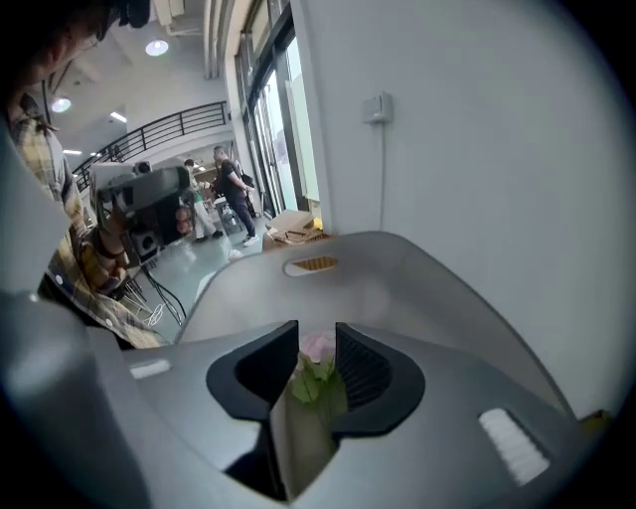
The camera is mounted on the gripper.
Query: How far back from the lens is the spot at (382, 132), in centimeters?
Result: roughly 35.7 cm
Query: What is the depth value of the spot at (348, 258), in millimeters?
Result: roughly 219 mm
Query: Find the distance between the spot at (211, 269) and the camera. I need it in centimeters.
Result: roughly 215.5 cm
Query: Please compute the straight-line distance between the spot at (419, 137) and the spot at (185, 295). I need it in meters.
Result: roughly 2.740 m
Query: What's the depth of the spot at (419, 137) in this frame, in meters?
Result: roughly 0.279 m
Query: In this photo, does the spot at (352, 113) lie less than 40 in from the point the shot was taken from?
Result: yes
